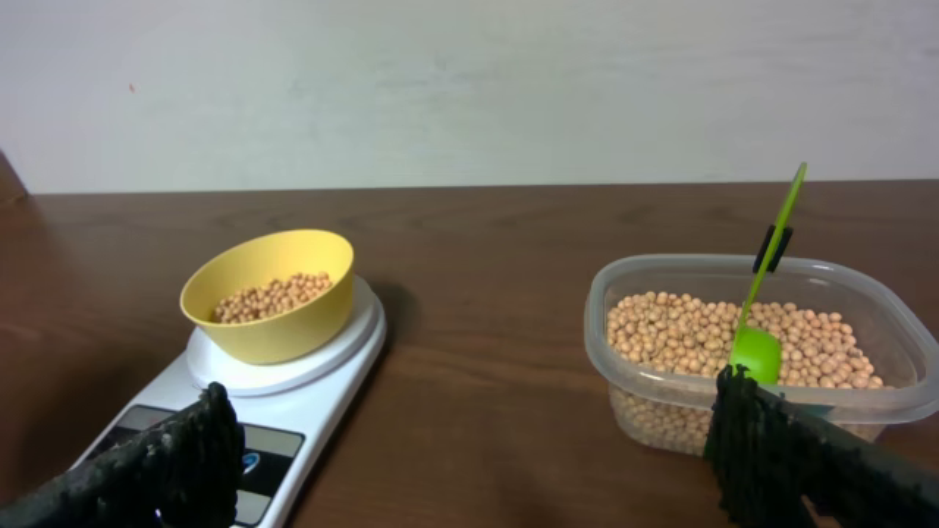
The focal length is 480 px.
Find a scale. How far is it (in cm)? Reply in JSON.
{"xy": [291, 396], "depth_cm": 31.1}
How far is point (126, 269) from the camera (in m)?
0.565
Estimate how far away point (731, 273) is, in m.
0.296
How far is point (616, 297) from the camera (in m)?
0.301
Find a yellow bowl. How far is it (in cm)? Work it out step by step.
Pixel: (272, 339)
Opposite edges: (197, 324), (353, 272)
Size in pixels = sqrt((353 - 197)^2 + (324 - 272)^2) = 164 px
Actual size: about 11.0 cm
Distance = focal length * actual size / size in pixels = 480 * 11.0 / 164 = 32.2 cm
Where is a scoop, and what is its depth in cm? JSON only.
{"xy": [757, 349], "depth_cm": 24.4}
